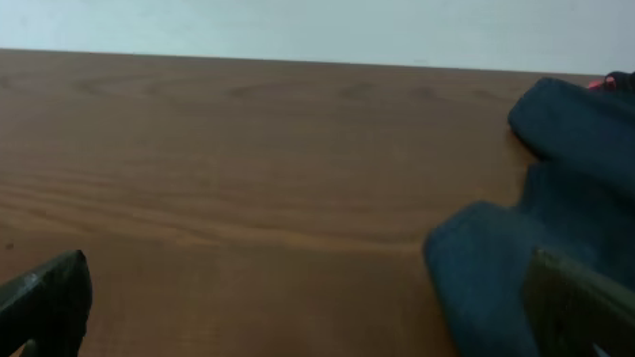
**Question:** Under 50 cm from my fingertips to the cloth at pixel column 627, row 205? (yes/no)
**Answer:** Yes.

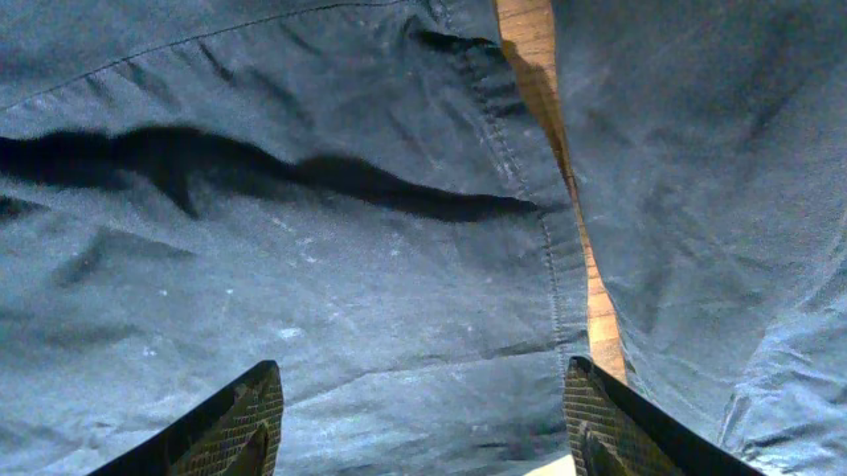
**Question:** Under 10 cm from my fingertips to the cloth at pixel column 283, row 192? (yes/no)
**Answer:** Yes.

